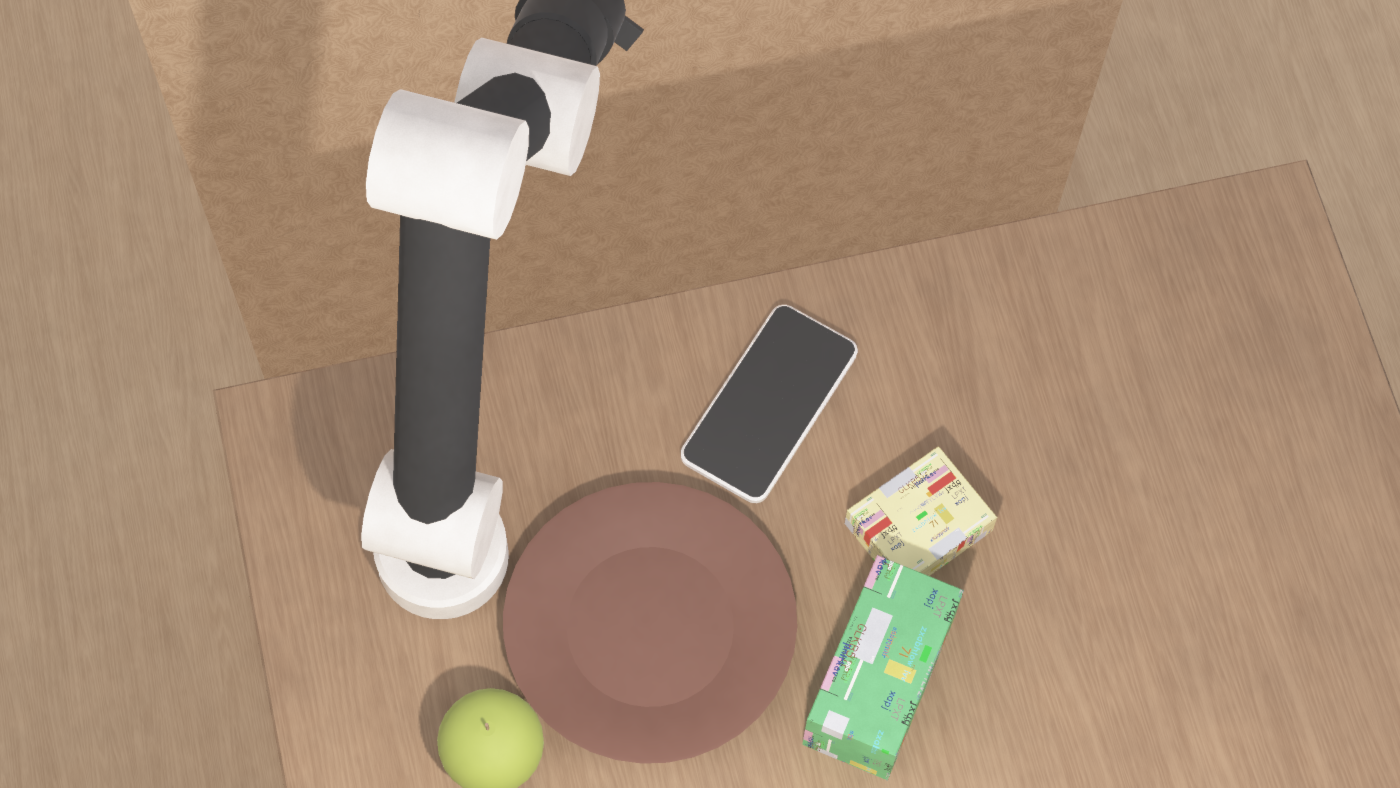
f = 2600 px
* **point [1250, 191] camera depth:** 2.01m
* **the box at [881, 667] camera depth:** 1.79m
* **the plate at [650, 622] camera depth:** 1.87m
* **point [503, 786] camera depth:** 1.78m
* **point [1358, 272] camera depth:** 2.89m
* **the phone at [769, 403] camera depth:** 1.93m
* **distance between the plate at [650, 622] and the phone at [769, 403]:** 0.19m
